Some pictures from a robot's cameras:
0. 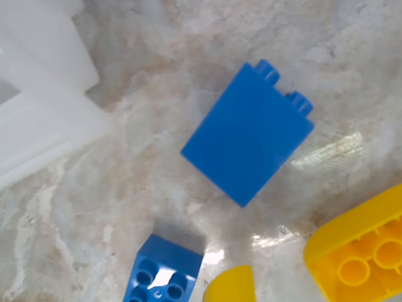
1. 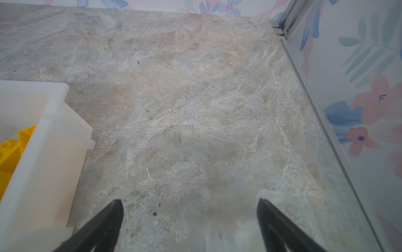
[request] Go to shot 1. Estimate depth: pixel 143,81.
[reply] 24.2 centimetres.
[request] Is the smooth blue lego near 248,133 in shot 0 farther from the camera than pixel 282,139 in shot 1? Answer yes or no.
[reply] No.
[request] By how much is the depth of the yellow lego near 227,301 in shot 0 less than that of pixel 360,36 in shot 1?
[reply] 18.8 centimetres.
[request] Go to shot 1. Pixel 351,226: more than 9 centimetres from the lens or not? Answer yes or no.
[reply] Yes.
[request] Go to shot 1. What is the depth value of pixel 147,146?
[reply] 19.5 centimetres.
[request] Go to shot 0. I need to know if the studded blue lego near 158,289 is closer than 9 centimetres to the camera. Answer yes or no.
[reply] No.
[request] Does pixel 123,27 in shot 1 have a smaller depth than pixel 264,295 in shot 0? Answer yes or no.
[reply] No.
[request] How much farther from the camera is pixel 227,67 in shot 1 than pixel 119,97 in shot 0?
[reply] 15.2 centimetres.
